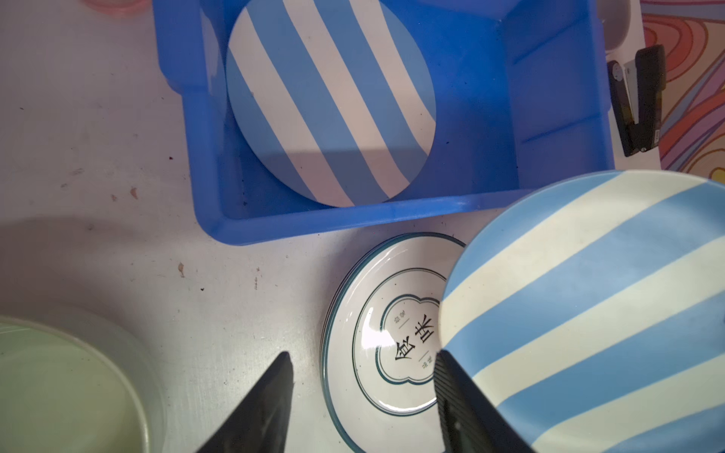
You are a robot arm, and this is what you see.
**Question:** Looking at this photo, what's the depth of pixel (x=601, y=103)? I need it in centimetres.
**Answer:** Somewhere near 26.1 cm.

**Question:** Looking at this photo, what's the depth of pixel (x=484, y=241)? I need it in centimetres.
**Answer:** Somewhere near 16.9 cm.

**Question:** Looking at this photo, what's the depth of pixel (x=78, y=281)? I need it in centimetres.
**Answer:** Somewhere near 17.9 cm.

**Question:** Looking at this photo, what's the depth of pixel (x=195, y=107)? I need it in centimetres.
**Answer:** Somewhere near 12.6 cm.

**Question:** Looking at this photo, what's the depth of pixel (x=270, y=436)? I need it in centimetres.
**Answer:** Somewhere near 7.6 cm.

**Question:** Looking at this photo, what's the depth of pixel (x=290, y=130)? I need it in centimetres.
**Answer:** Somewhere near 21.6 cm.

